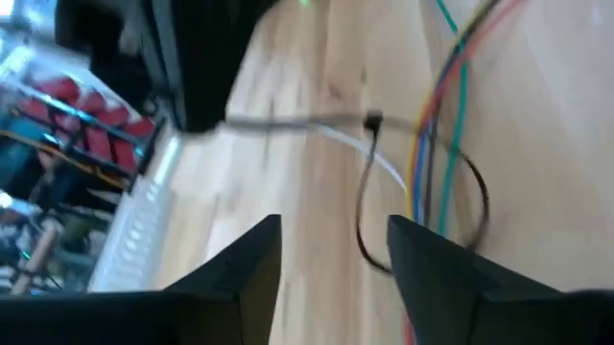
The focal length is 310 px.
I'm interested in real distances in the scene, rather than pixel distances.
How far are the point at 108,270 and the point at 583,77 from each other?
1.314 feet

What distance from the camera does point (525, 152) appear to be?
4.76 inches

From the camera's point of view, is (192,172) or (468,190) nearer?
(468,190)

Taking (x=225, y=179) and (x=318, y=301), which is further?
(x=225, y=179)

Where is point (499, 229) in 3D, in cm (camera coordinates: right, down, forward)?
(7.1, 2.0, 11.6)

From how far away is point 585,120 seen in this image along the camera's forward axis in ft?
0.36

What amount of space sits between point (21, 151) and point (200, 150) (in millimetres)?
2652

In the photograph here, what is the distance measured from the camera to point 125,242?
1.143ft

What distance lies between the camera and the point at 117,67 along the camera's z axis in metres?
0.17

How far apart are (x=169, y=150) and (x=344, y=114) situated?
41.2 cm

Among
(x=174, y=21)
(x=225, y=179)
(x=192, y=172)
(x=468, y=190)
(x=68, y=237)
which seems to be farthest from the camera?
(x=68, y=237)

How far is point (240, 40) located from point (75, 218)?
118.02 inches

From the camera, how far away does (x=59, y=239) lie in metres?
2.29

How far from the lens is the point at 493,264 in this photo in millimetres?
69

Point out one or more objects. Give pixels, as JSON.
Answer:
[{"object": "cables", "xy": [418, 199]}]

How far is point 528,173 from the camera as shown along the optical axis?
0.12 metres

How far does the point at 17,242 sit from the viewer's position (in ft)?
6.76

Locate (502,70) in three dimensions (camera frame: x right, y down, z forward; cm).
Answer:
(9.0, -4.9, 14.3)
